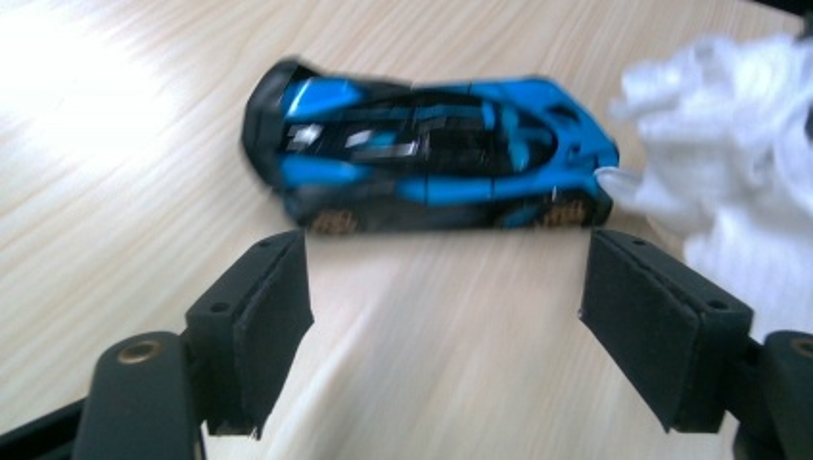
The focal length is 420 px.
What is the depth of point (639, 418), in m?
0.137
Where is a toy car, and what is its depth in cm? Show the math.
Location: (382, 156)
Opposite edges: (241, 141), (597, 168)
Size in pixels = sqrt((597 - 241)^2 + (168 - 141)^2) = 357 px
Real size: about 13.4 cm
Depth = focal length * real size / size in pixels = 420 * 13.4 / 357 = 15.8 cm
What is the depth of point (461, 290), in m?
0.157
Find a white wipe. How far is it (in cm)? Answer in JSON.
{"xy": [716, 102], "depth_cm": 9.7}
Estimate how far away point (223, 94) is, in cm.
20.0
